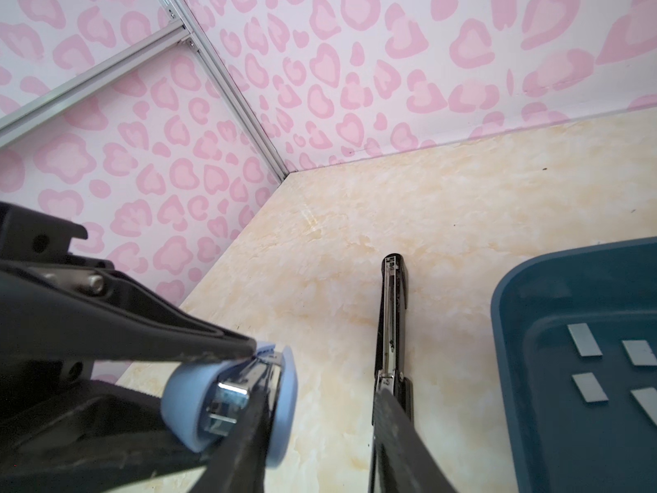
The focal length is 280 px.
So is the spot at (x=611, y=64) further from the camera than 7 inches, would you say? (yes/no)
Yes.
How far is it from the black stapler at pixel (x=391, y=325) over to the spot at (x=611, y=64)? Round it.
Approx. 17 inches.
Checking: how far is the black stapler at pixel (x=391, y=325) from my camera right now? Round it.
Approx. 11 inches.
